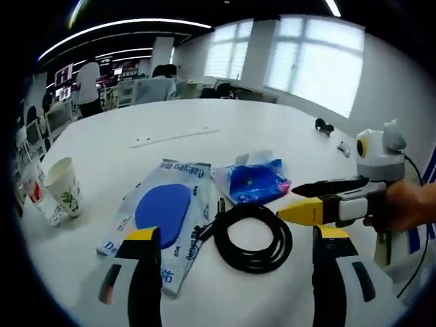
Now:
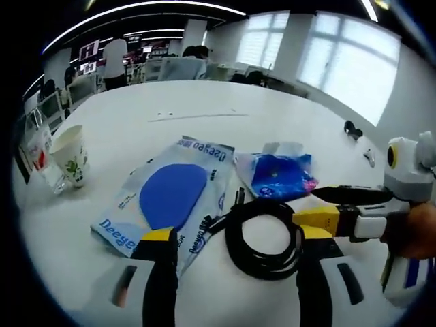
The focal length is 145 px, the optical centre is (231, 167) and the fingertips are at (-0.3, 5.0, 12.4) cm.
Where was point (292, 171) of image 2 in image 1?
[265, 176]
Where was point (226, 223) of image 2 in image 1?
[213, 230]
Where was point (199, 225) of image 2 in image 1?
[191, 235]
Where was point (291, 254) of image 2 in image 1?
[276, 247]
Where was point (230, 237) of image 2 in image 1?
[219, 241]
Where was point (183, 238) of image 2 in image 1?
[179, 248]
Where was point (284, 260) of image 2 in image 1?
[271, 253]
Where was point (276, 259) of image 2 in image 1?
[263, 254]
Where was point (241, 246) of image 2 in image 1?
[230, 248]
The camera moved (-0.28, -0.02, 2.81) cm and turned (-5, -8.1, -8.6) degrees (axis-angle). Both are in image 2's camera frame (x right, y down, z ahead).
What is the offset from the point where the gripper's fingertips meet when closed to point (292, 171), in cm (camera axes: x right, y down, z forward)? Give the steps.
Match in image 1: (265, 176)
Lens distortion: small
Without the rotation = (265, 176) rotated by (5, 8.1, 8.6) degrees = (286, 170)
Shift in x = 286 − 292 = -6 px, too small to triangulate
Estimated depth ≈ 23.5 cm
Right of the camera ≈ 10.5 cm
Down from the camera ≈ 0.6 cm
Offset = (right, down, depth) − fingertips = (10.5, 0.6, 23.5) − (-0.3, 5.0, 12.4) = (10.8, -4.4, 11.1) cm
Would closing now pinch that exact spot? no
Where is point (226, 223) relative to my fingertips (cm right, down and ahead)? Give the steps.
Match in image 1: (213, 230)
Lens distortion: too large to triangulate
Estimated depth ≈ 15.4 cm
Right of the camera ≈ -0.6 cm
Down from the camera ≈ 6.3 cm
Offset = (right, down, depth) − fingertips = (-0.6, 6.3, 15.4) − (-0.3, 5.0, 12.4) = (-0.3, 1.3, 3.0) cm
Would closing now pinch that exact spot? no
